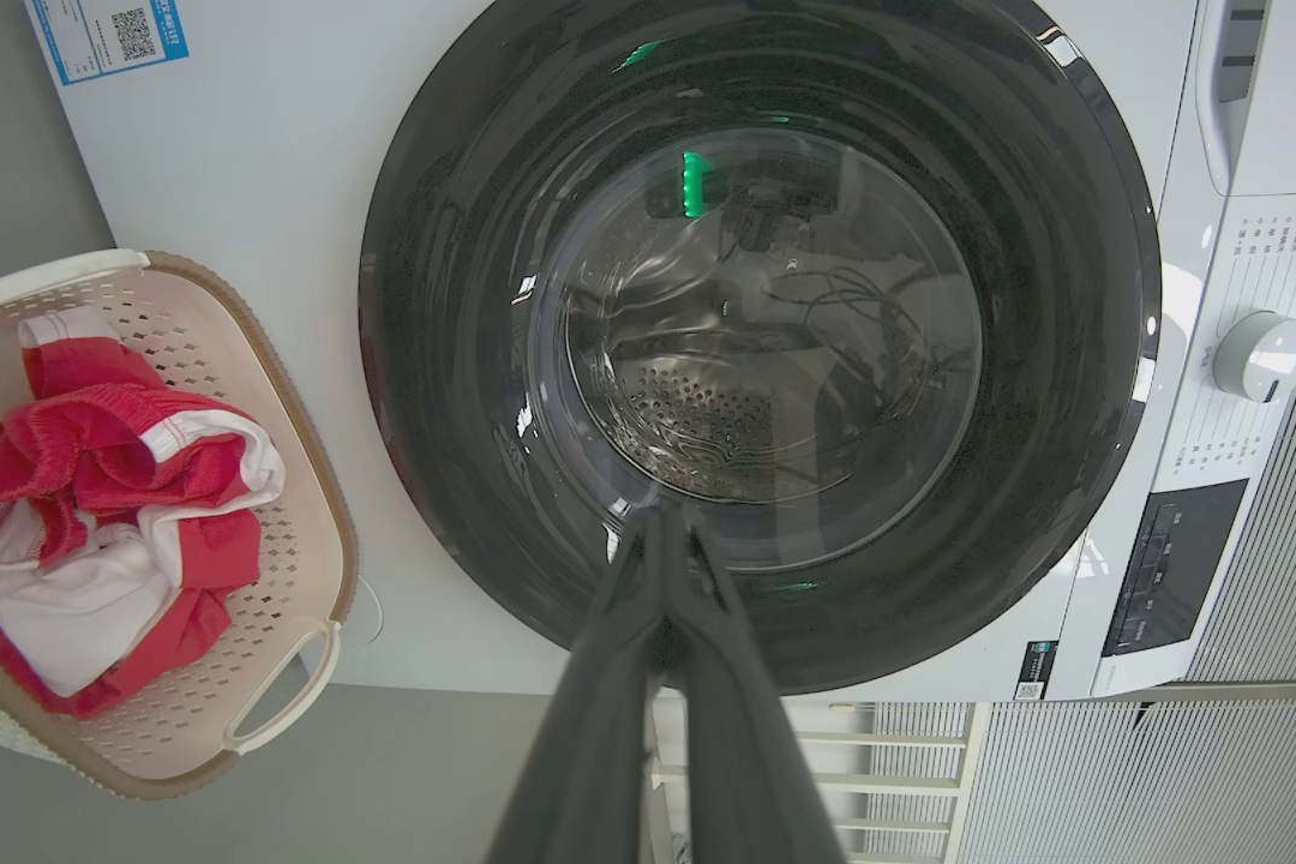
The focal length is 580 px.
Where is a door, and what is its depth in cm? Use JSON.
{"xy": [1043, 480], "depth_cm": 33.0}
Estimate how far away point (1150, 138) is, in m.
0.279
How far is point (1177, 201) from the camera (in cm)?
28.9
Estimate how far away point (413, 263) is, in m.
0.320
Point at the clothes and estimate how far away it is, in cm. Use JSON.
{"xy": [84, 504], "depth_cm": 29.5}
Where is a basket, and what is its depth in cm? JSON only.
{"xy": [311, 564], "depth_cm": 43.7}
